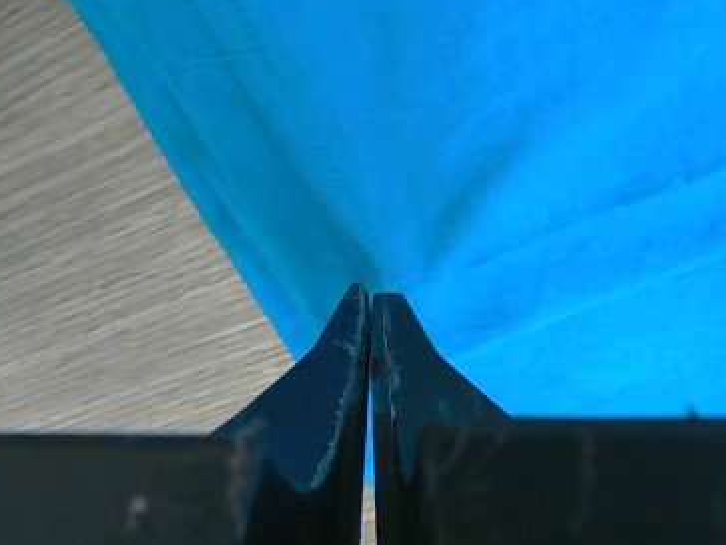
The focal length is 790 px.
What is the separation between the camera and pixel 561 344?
0.169 meters

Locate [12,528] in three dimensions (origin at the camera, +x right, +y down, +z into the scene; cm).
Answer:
(-1.4, 1.0, 3.3)

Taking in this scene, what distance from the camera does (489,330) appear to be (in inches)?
6.60

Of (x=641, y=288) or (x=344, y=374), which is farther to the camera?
(x=641, y=288)

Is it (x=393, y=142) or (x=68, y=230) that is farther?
(x=68, y=230)

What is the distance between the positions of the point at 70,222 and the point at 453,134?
0.082 metres

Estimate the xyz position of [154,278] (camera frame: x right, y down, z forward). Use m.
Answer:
(-0.045, 0.001, 0.171)

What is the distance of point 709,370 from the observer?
0.559 feet

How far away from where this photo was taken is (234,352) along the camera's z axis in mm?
182

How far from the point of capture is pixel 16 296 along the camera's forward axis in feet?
0.583

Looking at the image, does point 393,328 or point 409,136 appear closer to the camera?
point 393,328

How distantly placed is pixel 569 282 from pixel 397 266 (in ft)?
0.116

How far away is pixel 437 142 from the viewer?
14.3cm

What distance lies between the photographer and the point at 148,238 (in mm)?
165

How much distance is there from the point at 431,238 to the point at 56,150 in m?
0.076

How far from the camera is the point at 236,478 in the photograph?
0.035 m

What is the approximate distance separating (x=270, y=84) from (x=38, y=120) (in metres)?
0.048
